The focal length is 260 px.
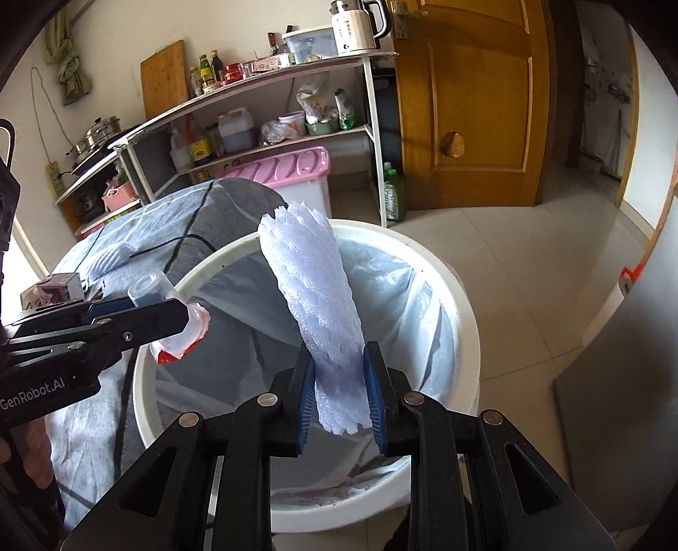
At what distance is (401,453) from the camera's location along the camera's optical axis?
6.3cm

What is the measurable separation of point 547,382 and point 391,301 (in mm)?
680

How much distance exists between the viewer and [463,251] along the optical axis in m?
0.928

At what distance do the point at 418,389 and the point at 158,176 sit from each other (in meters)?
1.324

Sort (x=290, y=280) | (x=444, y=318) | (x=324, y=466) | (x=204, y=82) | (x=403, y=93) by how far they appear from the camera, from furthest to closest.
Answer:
(x=204, y=82) > (x=403, y=93) > (x=324, y=466) > (x=444, y=318) > (x=290, y=280)

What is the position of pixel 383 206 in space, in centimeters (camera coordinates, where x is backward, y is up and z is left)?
(-101.7, 32.1, -18.8)

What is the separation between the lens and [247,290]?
0.826ft

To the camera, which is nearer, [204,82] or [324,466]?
[324,466]

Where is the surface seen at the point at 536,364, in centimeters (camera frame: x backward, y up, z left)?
(-57.1, -23.0, -58.1)

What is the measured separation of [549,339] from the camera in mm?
608

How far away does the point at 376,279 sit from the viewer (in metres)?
0.229

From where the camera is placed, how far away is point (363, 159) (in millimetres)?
1241

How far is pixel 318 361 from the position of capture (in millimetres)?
101

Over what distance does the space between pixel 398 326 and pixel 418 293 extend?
4.0cm

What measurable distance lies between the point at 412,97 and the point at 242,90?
0.671 metres

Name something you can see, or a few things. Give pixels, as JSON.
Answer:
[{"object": "white foam fruit net", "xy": [314, 297]}]

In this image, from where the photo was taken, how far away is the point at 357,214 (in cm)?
118.5

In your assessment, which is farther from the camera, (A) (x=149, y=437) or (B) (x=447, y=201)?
(B) (x=447, y=201)
